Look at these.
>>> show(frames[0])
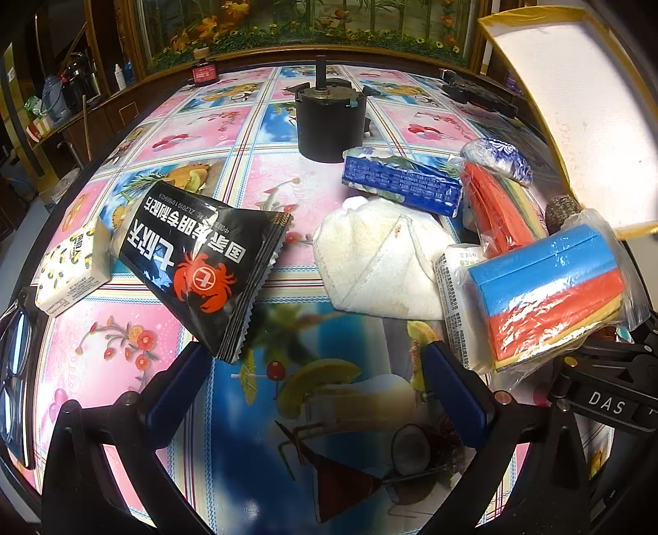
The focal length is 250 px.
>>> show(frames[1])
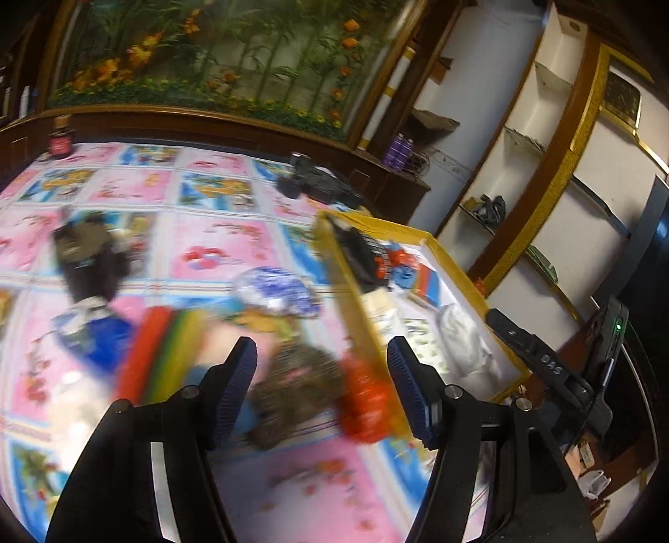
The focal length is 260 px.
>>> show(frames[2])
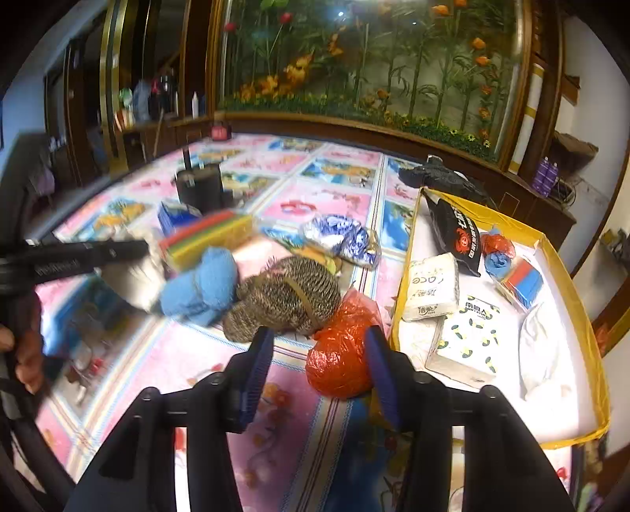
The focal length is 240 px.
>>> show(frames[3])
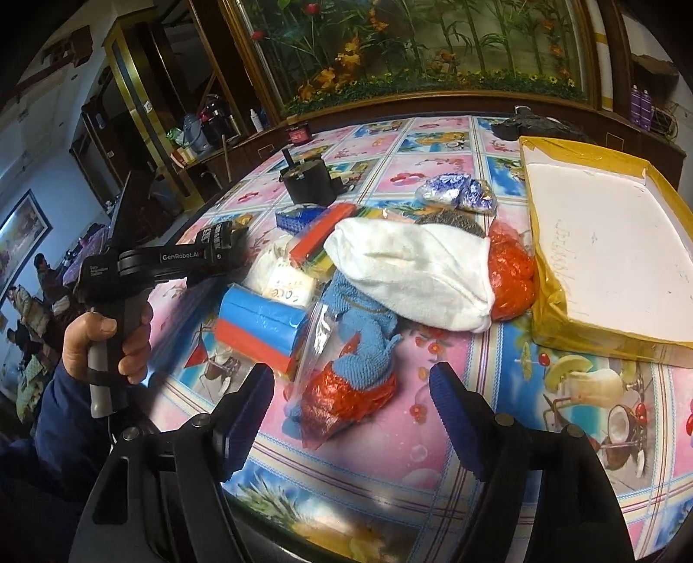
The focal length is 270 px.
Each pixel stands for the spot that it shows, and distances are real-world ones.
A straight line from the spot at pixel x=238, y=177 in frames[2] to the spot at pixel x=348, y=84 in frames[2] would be 104 cm long.
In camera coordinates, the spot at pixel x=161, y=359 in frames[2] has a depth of 13 cm.
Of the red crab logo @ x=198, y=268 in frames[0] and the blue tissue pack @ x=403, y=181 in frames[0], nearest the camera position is the red crab logo.
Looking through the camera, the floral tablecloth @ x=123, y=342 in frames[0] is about 11 cm away.
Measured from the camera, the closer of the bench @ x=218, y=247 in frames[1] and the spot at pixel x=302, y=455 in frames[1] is the spot at pixel x=302, y=455 in frames[1].
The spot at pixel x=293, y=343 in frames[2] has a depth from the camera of 17 cm.
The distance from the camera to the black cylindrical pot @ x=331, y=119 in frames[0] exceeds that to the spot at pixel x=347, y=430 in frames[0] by 7 cm.
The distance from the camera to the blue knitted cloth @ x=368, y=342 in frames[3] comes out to 16 cm.
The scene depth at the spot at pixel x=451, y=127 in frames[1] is 127 cm.
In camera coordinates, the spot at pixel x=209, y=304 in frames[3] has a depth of 28 cm.
